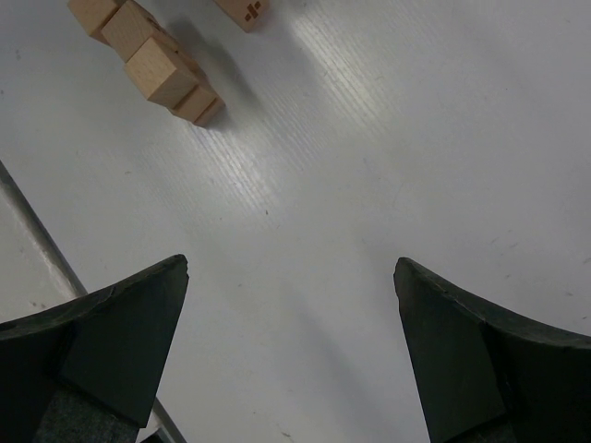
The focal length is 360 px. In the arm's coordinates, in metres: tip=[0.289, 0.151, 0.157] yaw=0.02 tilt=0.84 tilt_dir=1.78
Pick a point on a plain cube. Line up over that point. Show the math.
Plain cube: pixel (93, 14)
Where the gripper would land: (337, 232)
Gap right in the image ~ -0.154 m
Gap up in the image ~ 0.152 m
Image right, in the arm's axes = (cos(yaw), sin(yaw)) = (cos(0.02), sin(0.02)) = (1.000, 0.020)
Image up, in the arm's axes = (-sin(yaw), cos(yaw)) = (-0.020, 1.000)
Move = gap right * image right + gap up * image up = -0.154 * (1.000, 0.020) + 0.152 * (-0.020, 1.000) = (-0.157, 0.149) m
Goal = tip + move = (0.289, 0.151) + (-0.157, 0.149) = (0.132, 0.300) m
Distance to move = sqrt((-0.157)**2 + 0.149**2) = 0.216 m
Lined up to begin with (within 0.02 m)? 0.216 >= 0.02, so no
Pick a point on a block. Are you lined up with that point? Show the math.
Block: pixel (157, 69)
Where the gripper would land: (337, 232)
Gap right in the image ~ -0.107 m
Gap up in the image ~ 0.111 m
Image right, in the arm's axes = (cos(yaw), sin(yaw)) = (cos(0.02), sin(0.02)) = (1.000, 0.020)
Image up, in the arm's axes = (-sin(yaw), cos(yaw)) = (-0.020, 1.000)
Move = gap right * image right + gap up * image up = -0.107 * (1.000, 0.020) + 0.111 * (-0.020, 1.000) = (-0.109, 0.109) m
Goal = tip + move = (0.289, 0.151) + (-0.109, 0.109) = (0.180, 0.260) m
Distance to move = sqrt((-0.109)**2 + 0.109**2) = 0.154 m
Lined up (within 0.02 m)? 0.154 >= 0.02, so no
